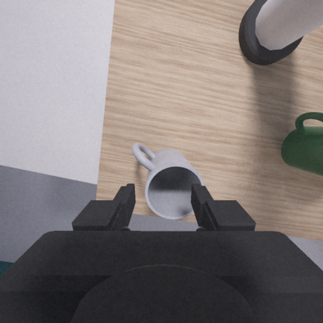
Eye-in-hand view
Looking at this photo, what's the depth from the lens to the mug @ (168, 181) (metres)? 0.280 m
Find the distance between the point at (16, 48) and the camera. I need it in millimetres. 227 mm
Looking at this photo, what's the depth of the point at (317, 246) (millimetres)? 1203 mm
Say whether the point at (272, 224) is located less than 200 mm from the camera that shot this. No
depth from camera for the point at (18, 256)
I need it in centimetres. 113.6 cm
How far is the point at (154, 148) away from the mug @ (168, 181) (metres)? 0.065 m
